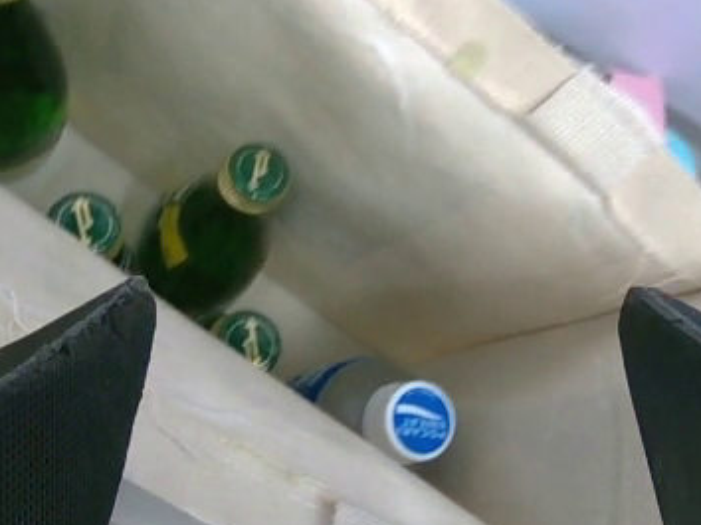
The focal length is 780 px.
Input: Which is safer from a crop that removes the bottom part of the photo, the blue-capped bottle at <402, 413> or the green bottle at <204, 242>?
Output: the green bottle
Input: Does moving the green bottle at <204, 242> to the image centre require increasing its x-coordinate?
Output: yes
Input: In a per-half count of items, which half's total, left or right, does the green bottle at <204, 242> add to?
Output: left
